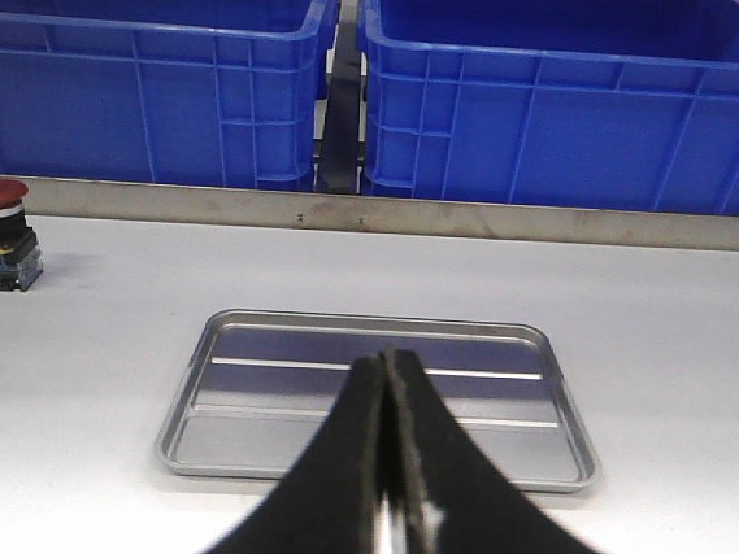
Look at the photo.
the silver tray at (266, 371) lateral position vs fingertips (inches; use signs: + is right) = -3
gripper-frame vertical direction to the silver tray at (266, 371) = down
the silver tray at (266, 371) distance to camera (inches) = 16
